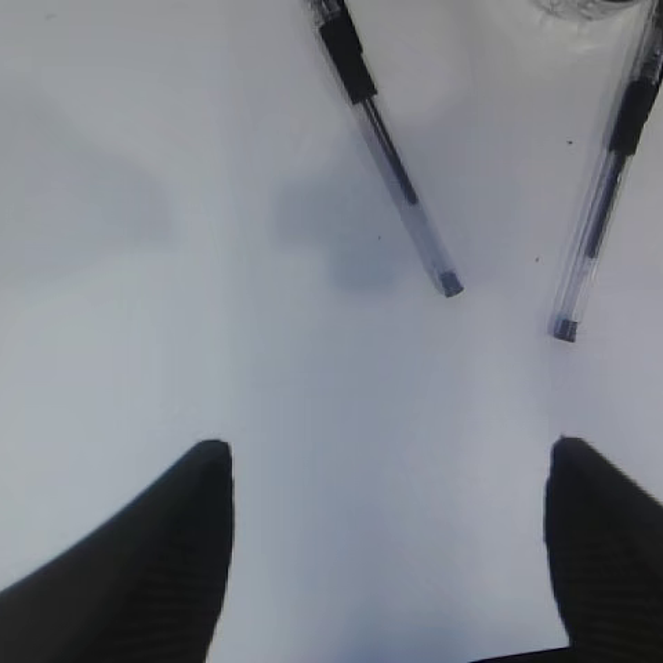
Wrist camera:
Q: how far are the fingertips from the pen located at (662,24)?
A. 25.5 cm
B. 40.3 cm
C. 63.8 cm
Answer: A
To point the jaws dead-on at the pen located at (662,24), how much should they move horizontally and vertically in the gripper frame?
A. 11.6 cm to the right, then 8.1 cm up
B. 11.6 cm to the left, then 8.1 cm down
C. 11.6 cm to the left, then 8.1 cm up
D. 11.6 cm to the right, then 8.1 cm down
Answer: A
